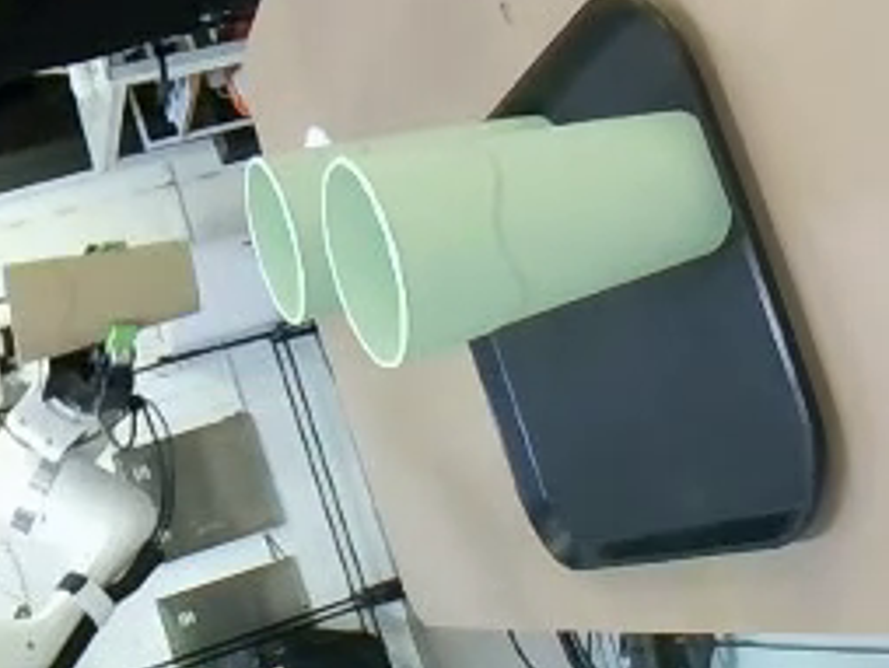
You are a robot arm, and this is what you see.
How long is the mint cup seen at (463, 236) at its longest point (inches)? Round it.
The longest side of the mint cup seen at (463, 236) is approximately 7 in.
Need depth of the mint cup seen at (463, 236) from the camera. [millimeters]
The mint cup seen at (463, 236) has a depth from the camera of 471 mm.
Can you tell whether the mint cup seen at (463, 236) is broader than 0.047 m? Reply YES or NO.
YES
